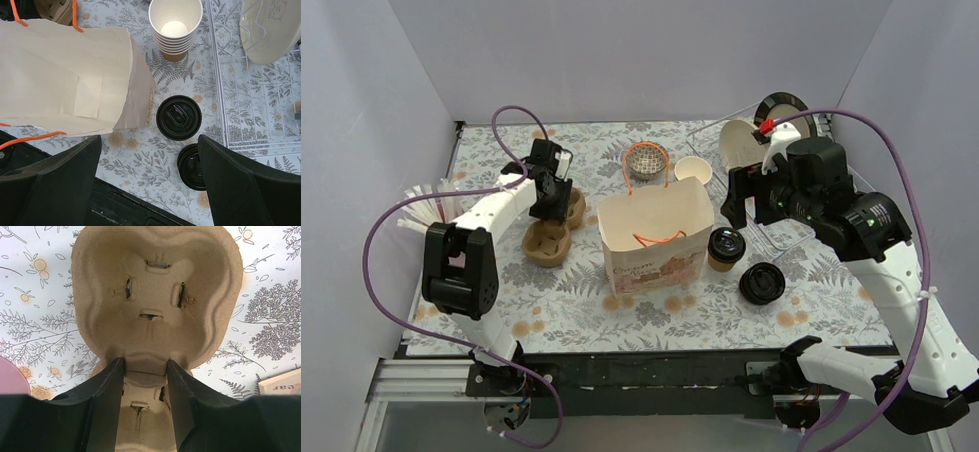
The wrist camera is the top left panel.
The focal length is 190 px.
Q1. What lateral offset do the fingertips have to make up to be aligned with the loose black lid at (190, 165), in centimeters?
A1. Something like 8.5 centimeters to the right.

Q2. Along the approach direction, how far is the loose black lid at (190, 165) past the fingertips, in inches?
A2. Looks like 3.4 inches.

